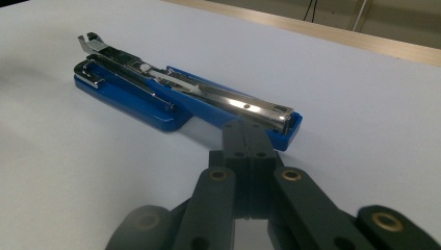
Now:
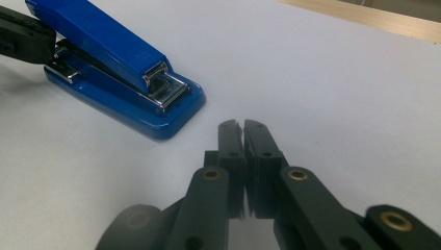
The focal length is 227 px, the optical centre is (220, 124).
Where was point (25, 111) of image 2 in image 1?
[56, 111]
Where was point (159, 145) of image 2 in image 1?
[167, 136]
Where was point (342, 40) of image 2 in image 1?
[331, 57]
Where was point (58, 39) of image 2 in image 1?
[88, 54]
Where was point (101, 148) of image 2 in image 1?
[118, 138]
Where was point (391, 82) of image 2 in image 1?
[372, 90]
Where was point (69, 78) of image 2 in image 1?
[95, 84]
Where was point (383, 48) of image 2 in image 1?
[367, 63]
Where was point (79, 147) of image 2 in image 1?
[100, 137]
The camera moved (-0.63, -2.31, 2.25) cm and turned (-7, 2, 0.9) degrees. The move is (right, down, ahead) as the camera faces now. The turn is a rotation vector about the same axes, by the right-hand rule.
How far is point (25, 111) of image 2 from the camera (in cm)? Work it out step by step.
Same point in image 1: (56, 111)
Lens distortion: small
Corrected for the turn = (56, 111) rotated by (7, -2, -0.9) degrees = (41, 85)
Disparity in y = 85 − 111 = -26 px
Pixels from centre = 85 − 124 = -39 px
Depth = (focal length × move down − pixels from centre × move ahead) / disparity = (227 × (-2.31) − (-39) × 2.25) / (-26) = (-524.37 − (-87.75)) / (-26) = -436.62 / (-26) = 16.8 cm
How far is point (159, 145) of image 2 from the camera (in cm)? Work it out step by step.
Same point in image 1: (167, 136)
Lens distortion: small
Corrected for the turn = (167, 136) rotated by (7, -2, -0.9) degrees = (158, 109)
Disparity in y = 109 − 145 = -36 px
Pixels from centre = 109 − 124 = -15 px
Depth = (focal length × move down − pixels from centre × move ahead) / disparity = (227 × (-2.31) − (-15) × 2.25) / (-36) = (-524.37 − (-33.75)) / (-36) = -490.62 / (-36) = 13.6 cm
